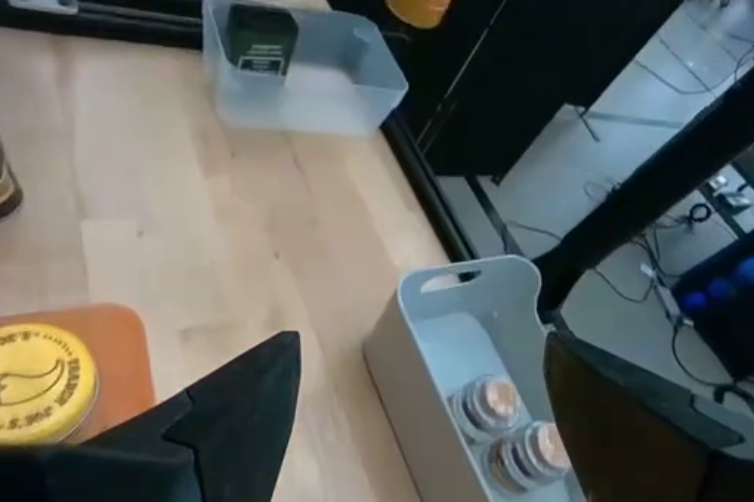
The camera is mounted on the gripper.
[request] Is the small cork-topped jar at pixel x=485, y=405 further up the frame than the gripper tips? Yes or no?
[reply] no
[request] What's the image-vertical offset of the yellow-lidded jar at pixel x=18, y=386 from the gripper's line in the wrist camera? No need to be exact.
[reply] 5 centimeters down
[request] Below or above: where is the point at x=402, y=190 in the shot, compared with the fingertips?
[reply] above
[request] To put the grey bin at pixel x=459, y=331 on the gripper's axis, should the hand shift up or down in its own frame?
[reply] down
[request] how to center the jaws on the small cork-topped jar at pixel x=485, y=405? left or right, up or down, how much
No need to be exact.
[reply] 6 centimeters right; 14 centimeters down
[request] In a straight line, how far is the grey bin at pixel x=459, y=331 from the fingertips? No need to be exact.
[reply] 31 centimeters
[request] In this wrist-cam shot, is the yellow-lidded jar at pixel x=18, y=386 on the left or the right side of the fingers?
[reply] left
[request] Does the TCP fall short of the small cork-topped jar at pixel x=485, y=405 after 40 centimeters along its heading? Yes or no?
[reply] no
